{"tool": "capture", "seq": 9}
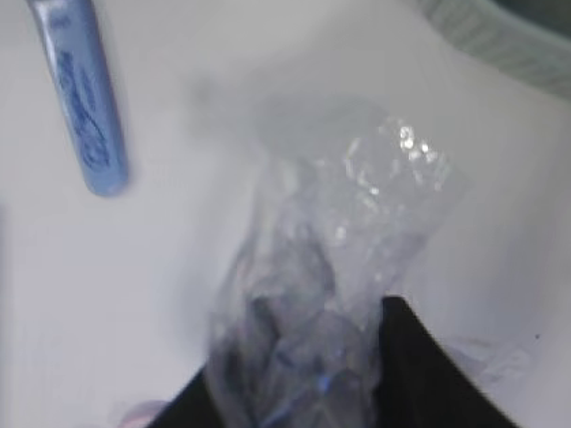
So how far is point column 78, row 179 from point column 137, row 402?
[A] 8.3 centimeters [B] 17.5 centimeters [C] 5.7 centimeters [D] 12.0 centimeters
A
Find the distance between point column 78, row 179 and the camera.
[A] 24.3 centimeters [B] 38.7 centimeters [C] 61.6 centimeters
A
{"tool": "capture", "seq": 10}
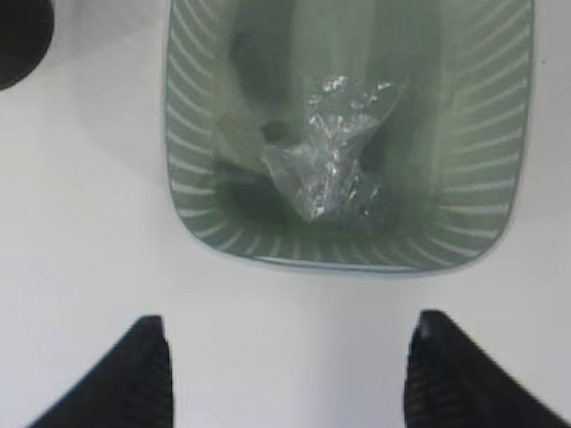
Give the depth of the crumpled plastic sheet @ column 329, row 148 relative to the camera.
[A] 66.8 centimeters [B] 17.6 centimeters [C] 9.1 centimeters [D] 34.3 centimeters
D
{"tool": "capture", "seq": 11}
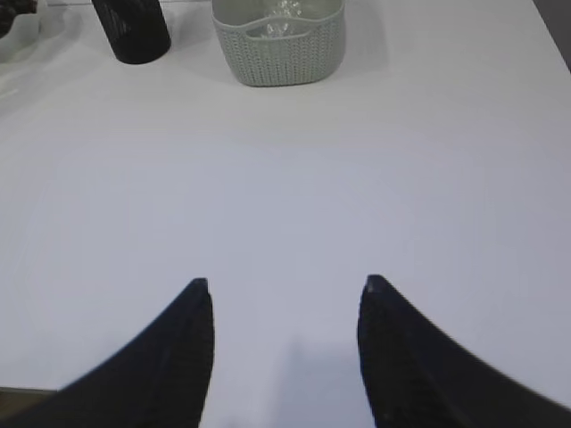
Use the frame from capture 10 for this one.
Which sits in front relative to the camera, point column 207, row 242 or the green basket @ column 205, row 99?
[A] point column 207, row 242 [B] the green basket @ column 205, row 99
A
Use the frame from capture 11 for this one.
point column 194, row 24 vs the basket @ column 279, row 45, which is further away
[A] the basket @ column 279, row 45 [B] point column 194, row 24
B
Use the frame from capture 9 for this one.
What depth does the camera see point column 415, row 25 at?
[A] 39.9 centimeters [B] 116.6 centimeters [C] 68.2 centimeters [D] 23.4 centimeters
D
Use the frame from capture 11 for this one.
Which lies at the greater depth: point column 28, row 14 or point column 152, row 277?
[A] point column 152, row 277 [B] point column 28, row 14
B
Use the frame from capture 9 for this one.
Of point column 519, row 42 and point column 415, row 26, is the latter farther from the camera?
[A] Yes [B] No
A
